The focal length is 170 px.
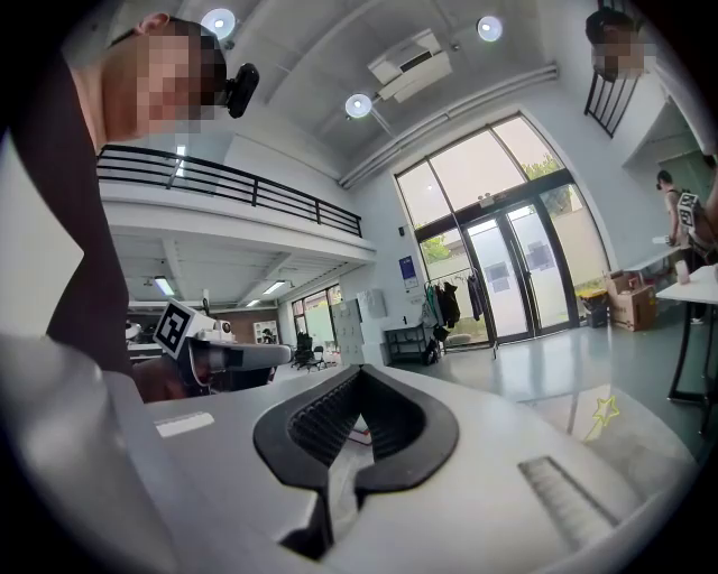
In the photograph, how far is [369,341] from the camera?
3.497 meters

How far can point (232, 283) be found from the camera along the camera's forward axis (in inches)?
151.37

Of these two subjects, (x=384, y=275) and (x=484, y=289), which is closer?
(x=484, y=289)

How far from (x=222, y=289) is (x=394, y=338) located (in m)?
4.884

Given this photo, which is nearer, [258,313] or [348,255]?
[348,255]

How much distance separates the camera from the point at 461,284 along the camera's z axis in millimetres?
2981

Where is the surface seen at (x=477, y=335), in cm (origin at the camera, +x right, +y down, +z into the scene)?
(221.0, 102.6, 277.1)

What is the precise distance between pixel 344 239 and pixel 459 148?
339.8 centimetres

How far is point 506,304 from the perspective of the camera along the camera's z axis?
2.476 m

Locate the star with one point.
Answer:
(606,412)

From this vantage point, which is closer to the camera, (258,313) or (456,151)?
(456,151)

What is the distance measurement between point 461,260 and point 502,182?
1820 mm

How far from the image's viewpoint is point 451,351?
3.015 m

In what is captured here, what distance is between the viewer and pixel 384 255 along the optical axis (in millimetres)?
3824

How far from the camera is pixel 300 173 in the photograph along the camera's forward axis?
10.823 feet

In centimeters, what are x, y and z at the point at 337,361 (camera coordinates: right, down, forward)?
(-66.5, 219.7, 437.7)

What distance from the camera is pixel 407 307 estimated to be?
3.408 metres

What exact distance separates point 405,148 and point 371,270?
306.0cm
